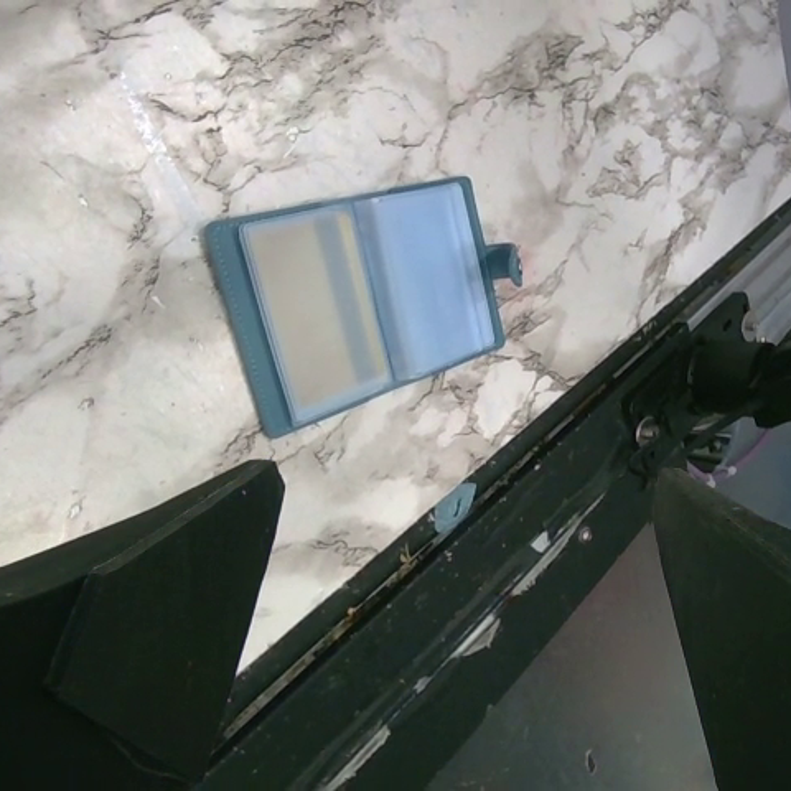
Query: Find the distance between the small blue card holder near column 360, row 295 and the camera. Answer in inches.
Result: About 13.0 inches from the camera.
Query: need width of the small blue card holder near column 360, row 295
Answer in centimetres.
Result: 10.0 centimetres wide.
